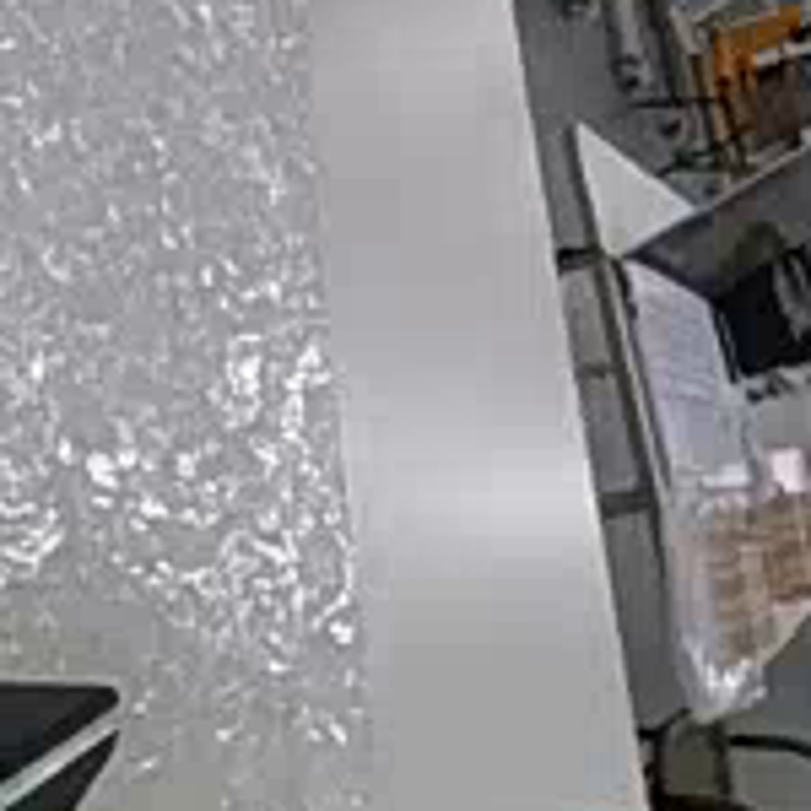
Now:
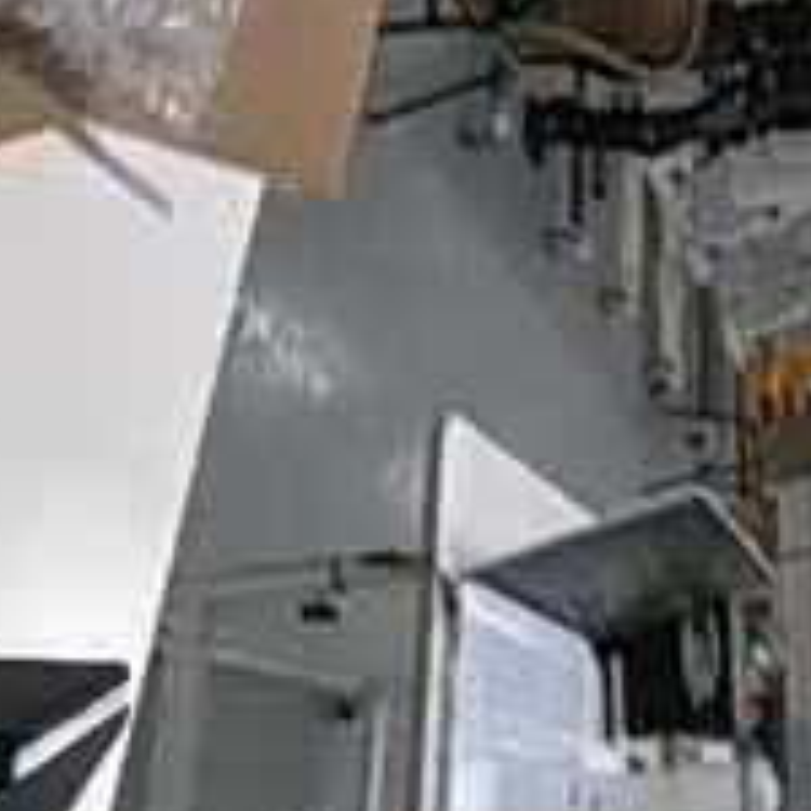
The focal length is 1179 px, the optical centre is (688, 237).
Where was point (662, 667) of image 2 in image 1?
[752, 315]
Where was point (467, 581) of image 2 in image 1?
[628, 260]
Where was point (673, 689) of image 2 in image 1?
[770, 329]
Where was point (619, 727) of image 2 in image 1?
[736, 368]
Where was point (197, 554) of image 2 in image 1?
hidden
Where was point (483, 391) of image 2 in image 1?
hidden
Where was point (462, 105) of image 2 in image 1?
out of view
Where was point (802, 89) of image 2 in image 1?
out of view
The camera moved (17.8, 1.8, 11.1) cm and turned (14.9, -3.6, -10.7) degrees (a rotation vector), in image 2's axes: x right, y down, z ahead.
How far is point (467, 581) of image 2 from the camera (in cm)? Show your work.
In image 1: (628, 260)
Lens distortion: small
With the camera's turn undone = (628, 260) rotated by (-14.9, 3.6, 10.7) degrees = (668, 568)
Disparity in x = 668 - 467 = 201 px
Pixels from centre = 668 - 688 = -20 px
Depth = (focal length * move right - pixels from centre * move ahead) / disparity = (1179 * 17.8 - (-20) * 11.1) / 201 = (20986.2 - (-222)) / 201 = 21208.2 / 201 = 105.5 cm
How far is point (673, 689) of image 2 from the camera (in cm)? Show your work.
In image 1: (770, 329)
Lens distortion: small
With the camera's turn undone = (770, 329) rotated by (-14.9, 3.6, 10.7) degrees = (802, 673)
Disparity in x = 802 - 673 = 129 px
Pixels from centre = 802 - 688 = 114 px
Depth = (focal length * move right - pixels from centre * move ahead) / disparity = (1179 * 17.8 - 114 * 11.1) / 129 = (20986.2 - 1265.4) / 129 = 19720.8 / 129 = 152.9 cm
